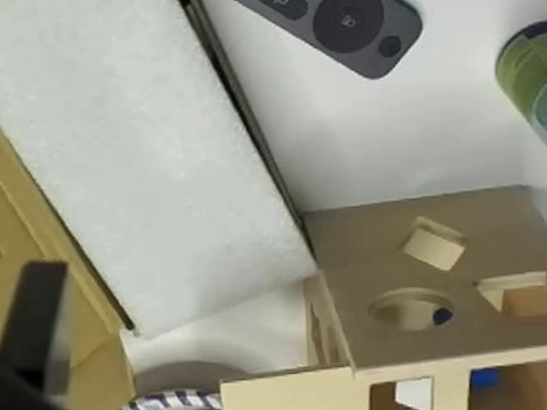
How much farther than the styrofoam near (133, 127) is the surface at (276, 295) from the camera? 13.6 cm
Report the depth value at the surface at (471, 84). 57.6 cm
Guess how far the surface at (274, 31) is from the lens. 53.6 cm
